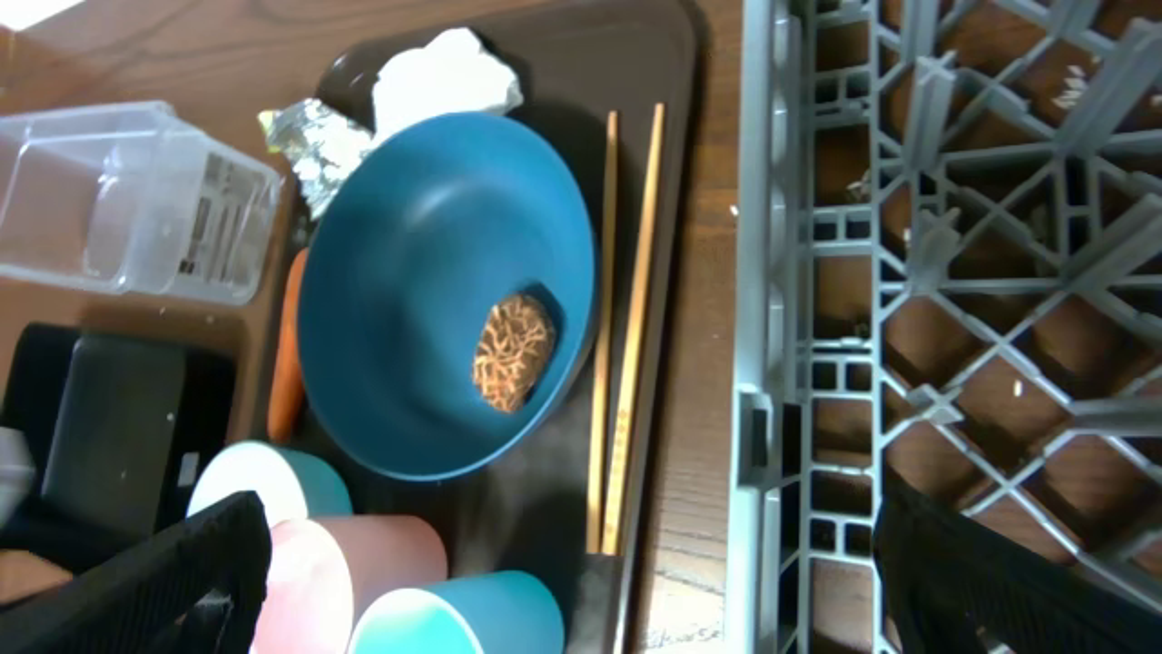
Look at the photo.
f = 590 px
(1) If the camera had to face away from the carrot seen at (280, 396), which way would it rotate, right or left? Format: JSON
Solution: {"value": "right"}
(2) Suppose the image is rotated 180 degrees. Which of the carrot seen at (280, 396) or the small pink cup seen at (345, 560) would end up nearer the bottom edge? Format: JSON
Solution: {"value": "the carrot"}
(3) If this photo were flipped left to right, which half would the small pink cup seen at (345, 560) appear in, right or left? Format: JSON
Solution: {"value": "right"}
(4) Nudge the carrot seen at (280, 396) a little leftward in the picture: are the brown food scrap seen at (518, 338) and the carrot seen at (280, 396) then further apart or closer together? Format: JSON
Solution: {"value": "further apart"}
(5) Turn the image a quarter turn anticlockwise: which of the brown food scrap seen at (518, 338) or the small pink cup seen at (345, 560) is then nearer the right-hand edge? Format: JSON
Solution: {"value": "the small pink cup"}
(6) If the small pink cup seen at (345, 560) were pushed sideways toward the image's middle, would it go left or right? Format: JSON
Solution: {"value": "right"}
